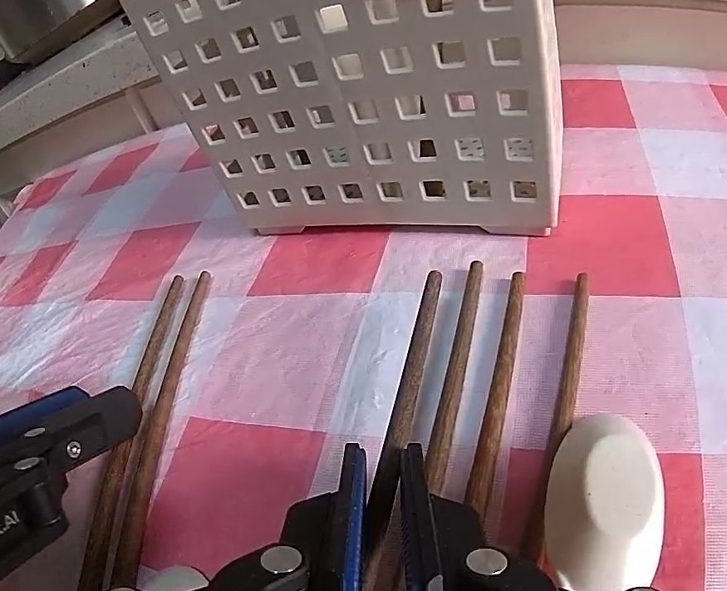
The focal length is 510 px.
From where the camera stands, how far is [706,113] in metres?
0.219

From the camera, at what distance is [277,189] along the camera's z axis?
214 mm

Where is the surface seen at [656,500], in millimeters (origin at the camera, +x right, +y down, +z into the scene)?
(68, 46, 98)

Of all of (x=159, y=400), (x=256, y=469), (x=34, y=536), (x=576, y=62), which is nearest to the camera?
(x=34, y=536)

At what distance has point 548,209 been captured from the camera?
176 mm

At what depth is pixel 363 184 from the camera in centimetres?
19.7

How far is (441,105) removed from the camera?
158mm

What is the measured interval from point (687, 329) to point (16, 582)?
26.4 cm

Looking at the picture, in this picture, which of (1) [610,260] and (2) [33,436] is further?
(1) [610,260]

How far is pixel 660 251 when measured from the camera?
16.7cm

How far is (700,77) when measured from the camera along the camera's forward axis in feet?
0.802

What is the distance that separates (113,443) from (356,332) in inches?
3.74

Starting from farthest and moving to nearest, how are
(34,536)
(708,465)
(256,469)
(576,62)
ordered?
(576,62), (256,469), (708,465), (34,536)

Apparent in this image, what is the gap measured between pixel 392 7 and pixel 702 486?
16.2 cm

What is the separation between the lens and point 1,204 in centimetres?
54.9

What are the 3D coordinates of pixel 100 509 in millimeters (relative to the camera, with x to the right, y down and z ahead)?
(-97, 76, 157)

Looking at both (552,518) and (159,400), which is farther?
(159,400)

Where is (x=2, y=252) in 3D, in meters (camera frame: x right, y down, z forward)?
(-0.312, -0.044, 0.364)

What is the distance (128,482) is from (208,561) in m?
0.050

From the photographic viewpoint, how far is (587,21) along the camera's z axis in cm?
25.5

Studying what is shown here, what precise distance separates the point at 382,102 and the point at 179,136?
26.9 centimetres

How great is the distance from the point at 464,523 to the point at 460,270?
0.112m

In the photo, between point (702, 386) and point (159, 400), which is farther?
point (159, 400)
